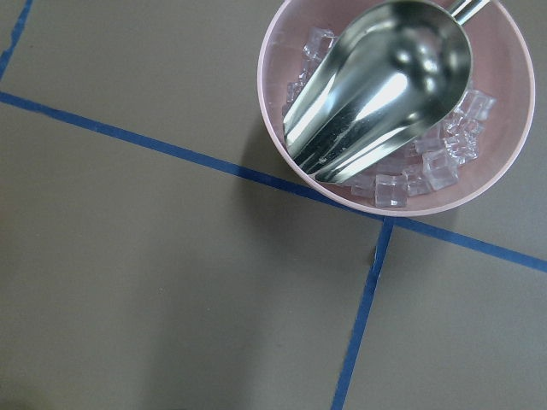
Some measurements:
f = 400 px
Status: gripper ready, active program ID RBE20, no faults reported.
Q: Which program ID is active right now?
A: The active program ID is RBE20.
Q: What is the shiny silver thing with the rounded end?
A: A metal scoop
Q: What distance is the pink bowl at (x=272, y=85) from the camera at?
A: Estimated at 31.8 cm.
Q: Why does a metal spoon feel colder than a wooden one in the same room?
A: Metal conducts heat away from your hand faster than wood does, so it feels colder.
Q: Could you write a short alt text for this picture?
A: A metal scoop rests on clear cubes in a pink bowl, on a surface with blue lines.
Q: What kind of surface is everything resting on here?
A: It's a plain grey-brown surface marked with blue lines.
